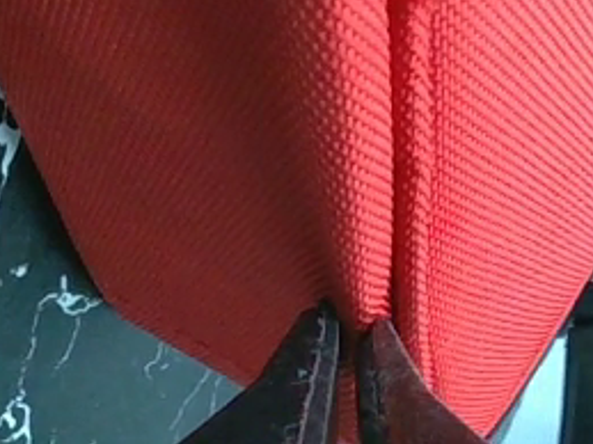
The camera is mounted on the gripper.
Which has the larger depth value, the spot at pixel (133,147) or the spot at pixel (225,415)?
spot at pixel (133,147)

How far back from the lens is the spot at pixel (294,28) in centimetres?
11

Can you tell how far the spot at pixel (195,46) is from the camera in centimetres?
12

